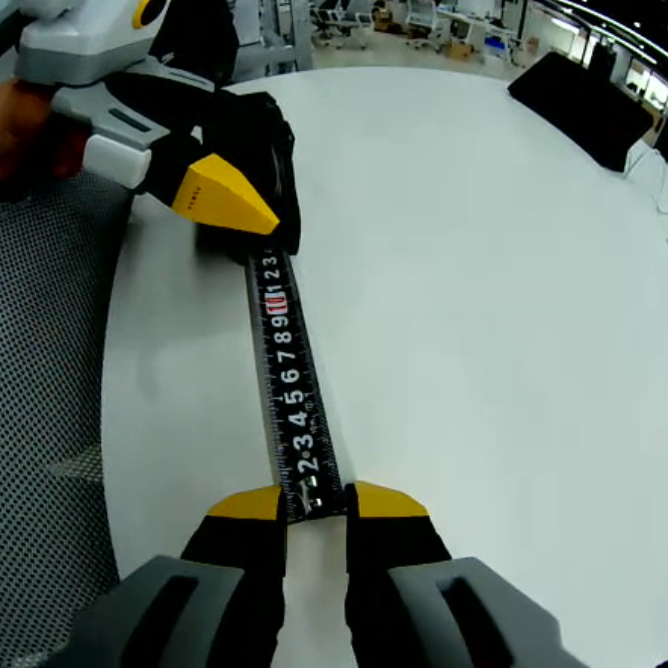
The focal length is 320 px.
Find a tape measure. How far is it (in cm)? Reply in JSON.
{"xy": [306, 464], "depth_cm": 10.9}
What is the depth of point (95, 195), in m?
0.22
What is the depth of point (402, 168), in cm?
22.5
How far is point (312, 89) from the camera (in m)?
0.33
